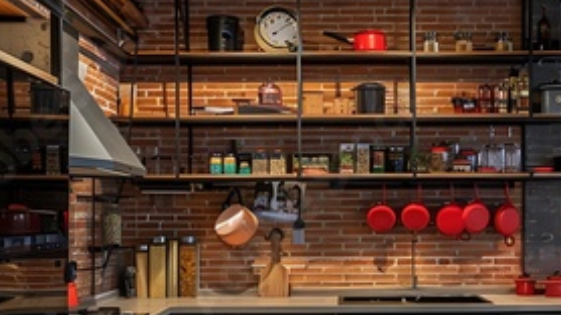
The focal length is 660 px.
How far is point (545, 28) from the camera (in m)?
4.398
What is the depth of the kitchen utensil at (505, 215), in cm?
443.8
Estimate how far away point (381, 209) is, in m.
4.438
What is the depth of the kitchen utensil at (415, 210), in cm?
441.4
